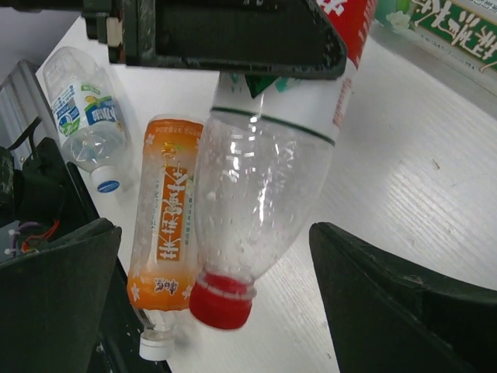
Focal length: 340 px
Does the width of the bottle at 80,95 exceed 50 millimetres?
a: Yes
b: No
a
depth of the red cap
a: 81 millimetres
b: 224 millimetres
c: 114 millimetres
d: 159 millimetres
d
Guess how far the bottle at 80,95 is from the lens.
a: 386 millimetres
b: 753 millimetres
a
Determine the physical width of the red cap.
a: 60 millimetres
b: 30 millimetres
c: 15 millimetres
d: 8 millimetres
b
